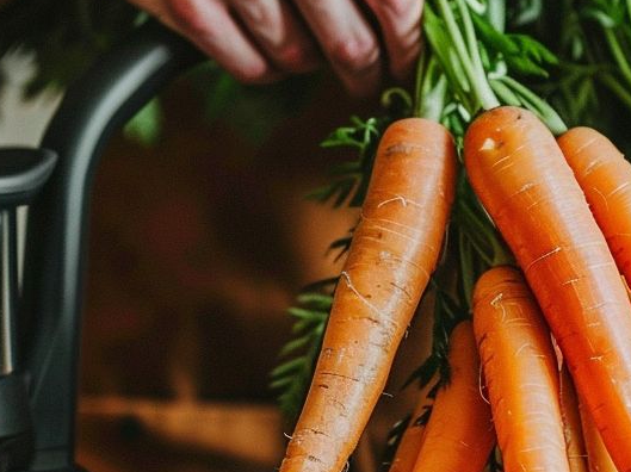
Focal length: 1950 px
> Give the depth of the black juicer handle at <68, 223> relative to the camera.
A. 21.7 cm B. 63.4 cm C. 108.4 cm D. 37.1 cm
B. 63.4 cm
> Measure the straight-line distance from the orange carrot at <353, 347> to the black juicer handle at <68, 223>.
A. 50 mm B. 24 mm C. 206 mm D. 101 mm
D. 101 mm
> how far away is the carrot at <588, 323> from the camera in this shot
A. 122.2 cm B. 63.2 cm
B. 63.2 cm
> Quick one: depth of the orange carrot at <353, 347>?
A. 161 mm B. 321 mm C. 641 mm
C. 641 mm
